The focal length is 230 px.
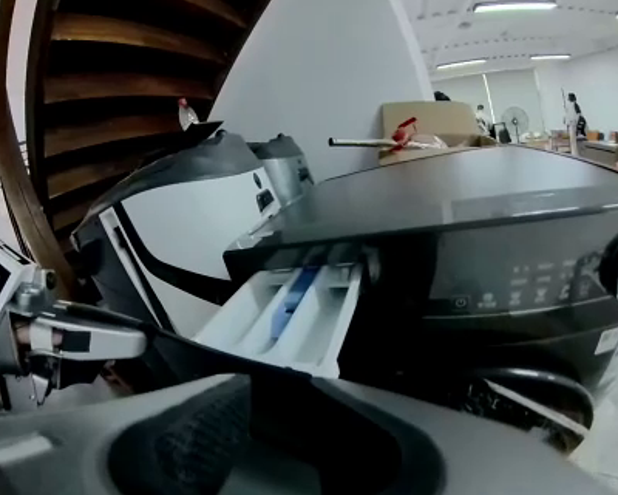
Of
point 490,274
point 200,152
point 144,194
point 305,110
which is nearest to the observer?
point 490,274

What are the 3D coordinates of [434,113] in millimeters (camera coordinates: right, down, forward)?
(780, -813, 1264)

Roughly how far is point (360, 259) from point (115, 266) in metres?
0.713

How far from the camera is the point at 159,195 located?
1.575 feet

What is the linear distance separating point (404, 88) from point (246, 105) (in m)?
1.098

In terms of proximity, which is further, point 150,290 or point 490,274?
point 150,290

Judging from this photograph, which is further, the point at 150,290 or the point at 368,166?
the point at 368,166

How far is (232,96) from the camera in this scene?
60.70 inches

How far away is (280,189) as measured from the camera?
120.5 centimetres

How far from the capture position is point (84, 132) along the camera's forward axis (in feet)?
2.805

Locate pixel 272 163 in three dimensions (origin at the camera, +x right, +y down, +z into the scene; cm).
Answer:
(-18.0, -43.6, 115.8)

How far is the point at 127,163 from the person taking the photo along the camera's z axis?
51.08 inches

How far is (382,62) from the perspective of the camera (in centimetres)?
127.2

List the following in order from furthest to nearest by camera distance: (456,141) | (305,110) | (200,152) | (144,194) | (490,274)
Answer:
(305,110), (456,141), (200,152), (144,194), (490,274)

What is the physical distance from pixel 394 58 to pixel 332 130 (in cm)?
62.9

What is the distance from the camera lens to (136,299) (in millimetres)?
591

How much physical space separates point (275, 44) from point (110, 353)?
1.889 metres

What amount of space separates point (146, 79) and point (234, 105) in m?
0.688

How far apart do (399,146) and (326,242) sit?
823mm

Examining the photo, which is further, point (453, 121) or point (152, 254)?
point (453, 121)

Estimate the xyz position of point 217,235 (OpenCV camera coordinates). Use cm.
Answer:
(-22.5, -3.0, 54.5)

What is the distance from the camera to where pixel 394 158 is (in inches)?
33.40

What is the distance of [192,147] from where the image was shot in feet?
1.803
